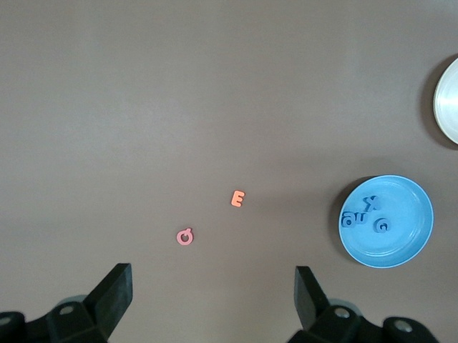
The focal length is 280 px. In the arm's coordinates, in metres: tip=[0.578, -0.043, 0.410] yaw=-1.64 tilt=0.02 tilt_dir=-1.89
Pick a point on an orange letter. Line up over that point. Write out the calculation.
Orange letter: pixel (237, 198)
Where the gripper would land: (223, 186)
Error right in the image: about 0.030 m
Error up in the image: about -0.025 m
Image right, in the arm's axes = (cos(yaw), sin(yaw)) = (cos(-1.64), sin(-1.64)) = (-0.069, -0.998)
Image up, in the arm's axes = (-sin(yaw), cos(yaw)) = (0.998, -0.069)
Move = error right * image right + error up * image up = 0.030 * (-0.069, -0.998) + (-0.025) * (0.998, -0.069) = (-0.027, -0.028) m
Goal = tip + move = (0.578, -0.043) + (-0.027, -0.028) = (0.551, -0.071) m
Distance to move = sqrt((-0.027)^2 + (-0.028)^2) = 0.039 m
Already lined up (within 0.02 m)? 0.039 >= 0.02, so no
